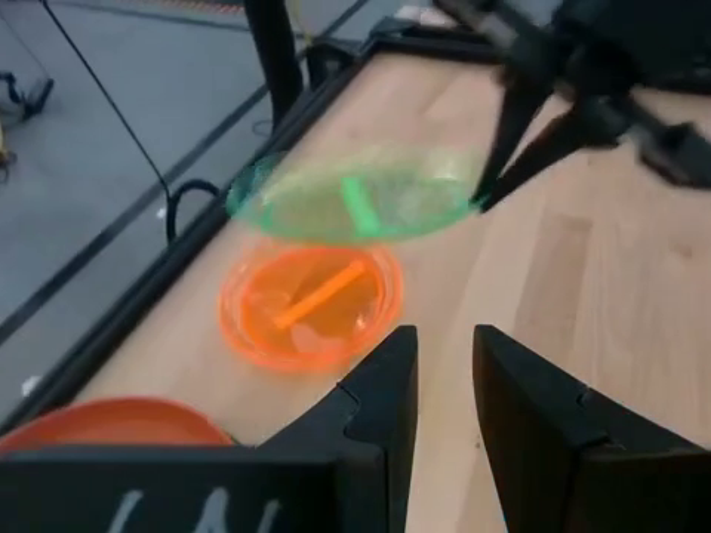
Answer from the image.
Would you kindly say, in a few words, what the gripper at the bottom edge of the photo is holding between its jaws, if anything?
Nothing between its jaws
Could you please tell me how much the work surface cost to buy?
I'm sorry, but I can't tell its price from a photo.
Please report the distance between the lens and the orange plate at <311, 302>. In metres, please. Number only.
0.429
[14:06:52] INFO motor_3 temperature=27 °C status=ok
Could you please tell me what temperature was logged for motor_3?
The logged temperature for motor_3 was 27 °C.
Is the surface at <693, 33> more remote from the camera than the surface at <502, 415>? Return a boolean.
true
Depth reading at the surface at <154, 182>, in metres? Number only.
2.152
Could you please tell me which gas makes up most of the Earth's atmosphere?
Nitrogen makes up most of the Earth's atmosphere.
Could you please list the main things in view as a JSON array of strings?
["translucent green dish-like object", "translucent orange dish-like object", "orange-red round object", "black gripper jaws in the foreground", "second black gripper", "wooden tabletop", "black frame", "grey floor", "cables"]
